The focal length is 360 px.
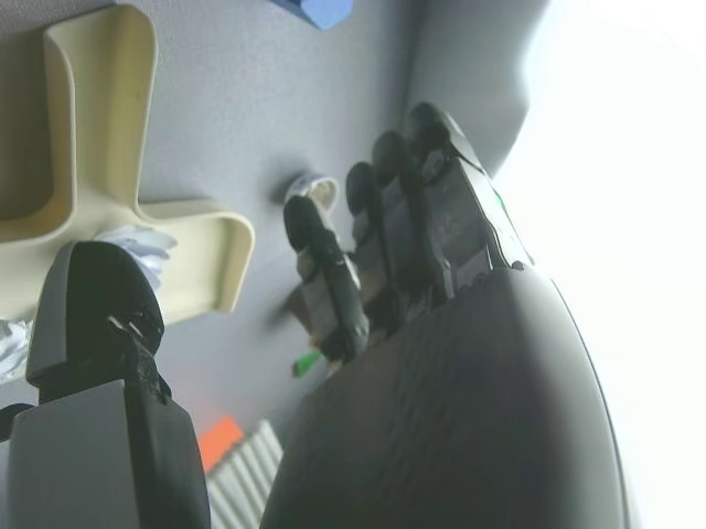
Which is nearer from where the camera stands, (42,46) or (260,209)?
(42,46)

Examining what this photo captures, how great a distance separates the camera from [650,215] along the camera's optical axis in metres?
0.29

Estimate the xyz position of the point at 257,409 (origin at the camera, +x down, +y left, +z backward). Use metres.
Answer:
(0.161, 0.151, -0.456)

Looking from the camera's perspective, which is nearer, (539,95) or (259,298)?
(539,95)

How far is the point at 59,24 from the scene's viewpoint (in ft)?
0.38

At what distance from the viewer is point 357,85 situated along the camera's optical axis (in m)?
0.25

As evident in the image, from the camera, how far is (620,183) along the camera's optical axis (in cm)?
27.8

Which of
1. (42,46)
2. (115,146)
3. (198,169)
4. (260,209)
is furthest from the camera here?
(260,209)

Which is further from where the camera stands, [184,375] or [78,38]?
[184,375]

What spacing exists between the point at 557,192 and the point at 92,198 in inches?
12.02

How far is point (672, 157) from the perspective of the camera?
264mm

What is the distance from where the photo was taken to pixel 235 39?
0.541ft

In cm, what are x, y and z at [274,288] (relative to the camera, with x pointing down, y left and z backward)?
(0.6, 9.1, -31.7)

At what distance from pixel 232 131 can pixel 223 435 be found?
353mm

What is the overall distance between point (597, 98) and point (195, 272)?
0.29 metres

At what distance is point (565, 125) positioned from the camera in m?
0.26

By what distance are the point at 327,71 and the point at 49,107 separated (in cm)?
14.3

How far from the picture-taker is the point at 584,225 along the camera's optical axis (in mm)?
308

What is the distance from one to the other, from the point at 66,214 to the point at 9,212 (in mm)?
20

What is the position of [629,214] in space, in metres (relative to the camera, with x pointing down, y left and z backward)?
(-0.054, -0.204, -0.293)

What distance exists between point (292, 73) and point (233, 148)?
5.3 centimetres

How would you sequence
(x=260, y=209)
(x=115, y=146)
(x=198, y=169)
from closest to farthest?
(x=115, y=146) < (x=198, y=169) < (x=260, y=209)

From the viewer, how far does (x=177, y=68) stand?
0.15 meters
